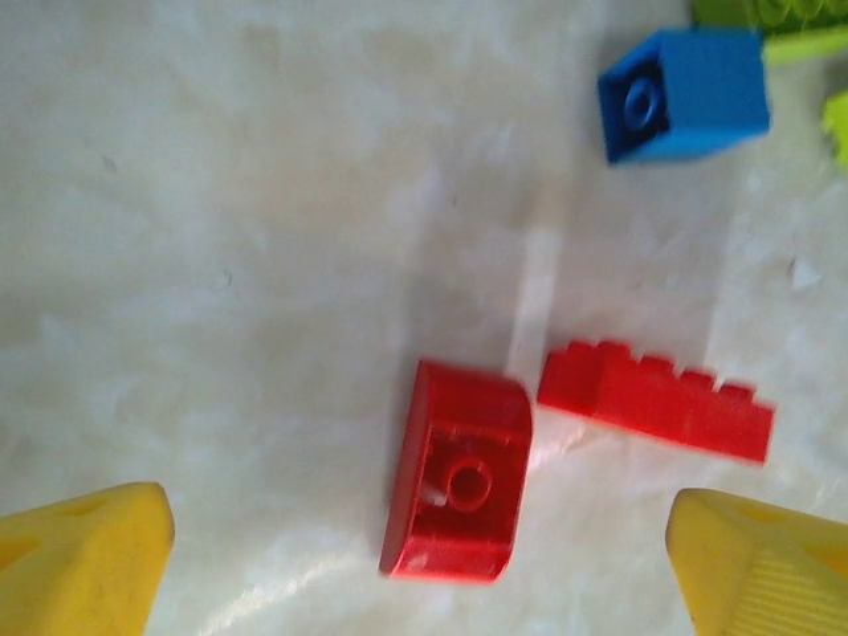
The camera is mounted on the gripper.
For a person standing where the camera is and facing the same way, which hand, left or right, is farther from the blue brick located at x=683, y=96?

Left.

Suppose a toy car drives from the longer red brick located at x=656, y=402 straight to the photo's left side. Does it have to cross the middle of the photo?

Yes.

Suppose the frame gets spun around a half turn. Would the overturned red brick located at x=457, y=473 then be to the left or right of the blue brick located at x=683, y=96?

Right.

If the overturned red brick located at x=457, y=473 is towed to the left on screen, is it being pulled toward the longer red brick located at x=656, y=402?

No.

